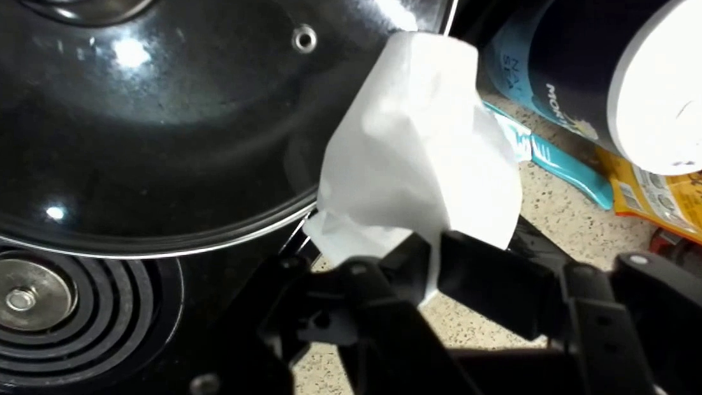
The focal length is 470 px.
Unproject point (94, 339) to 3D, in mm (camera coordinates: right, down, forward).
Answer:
(-172, 95, 314)

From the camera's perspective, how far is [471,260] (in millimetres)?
141

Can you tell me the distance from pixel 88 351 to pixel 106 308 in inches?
1.55

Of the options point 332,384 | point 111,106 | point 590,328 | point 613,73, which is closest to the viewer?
point 590,328

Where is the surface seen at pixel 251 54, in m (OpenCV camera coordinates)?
(-0.049, -0.071, 0.233)

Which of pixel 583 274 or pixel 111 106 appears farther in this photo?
pixel 111 106

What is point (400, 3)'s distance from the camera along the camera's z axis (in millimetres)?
204

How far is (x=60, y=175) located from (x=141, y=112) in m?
0.047

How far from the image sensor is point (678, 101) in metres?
0.207

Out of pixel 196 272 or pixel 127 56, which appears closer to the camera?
pixel 127 56

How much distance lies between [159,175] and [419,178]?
0.460 ft

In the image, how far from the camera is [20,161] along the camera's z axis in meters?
0.214

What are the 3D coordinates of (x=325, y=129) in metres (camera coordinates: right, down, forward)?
(-0.012, -0.033, 0.230)

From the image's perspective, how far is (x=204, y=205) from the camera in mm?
227

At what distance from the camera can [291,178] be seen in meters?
0.227

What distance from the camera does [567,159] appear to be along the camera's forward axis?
1.187 ft

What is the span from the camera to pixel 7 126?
0.214m

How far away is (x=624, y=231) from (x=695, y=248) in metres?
0.052

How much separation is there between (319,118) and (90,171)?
0.112 meters

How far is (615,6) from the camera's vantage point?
0.218m

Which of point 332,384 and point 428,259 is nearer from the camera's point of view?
point 428,259

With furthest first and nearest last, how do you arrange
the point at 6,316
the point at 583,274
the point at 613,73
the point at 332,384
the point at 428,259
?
the point at 332,384, the point at 6,316, the point at 613,73, the point at 428,259, the point at 583,274

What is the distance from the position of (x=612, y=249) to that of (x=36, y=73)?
445 mm
